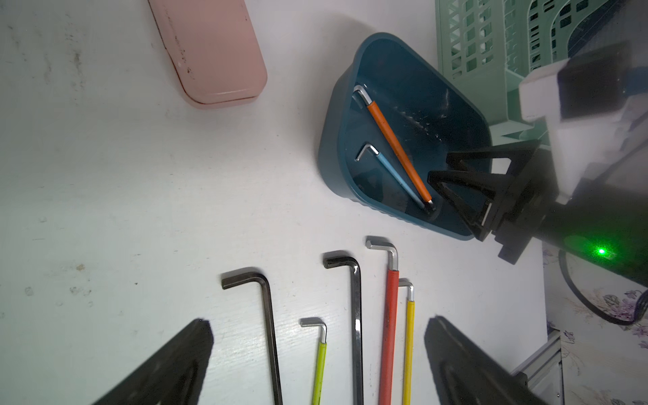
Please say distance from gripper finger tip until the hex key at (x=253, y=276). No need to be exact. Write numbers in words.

Fourteen centimetres

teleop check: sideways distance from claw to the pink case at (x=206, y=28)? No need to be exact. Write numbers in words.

Nine centimetres left

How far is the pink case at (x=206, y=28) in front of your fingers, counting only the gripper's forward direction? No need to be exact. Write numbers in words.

Sixteen centimetres

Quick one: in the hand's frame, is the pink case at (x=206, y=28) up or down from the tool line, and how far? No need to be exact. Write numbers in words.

Twelve centimetres up

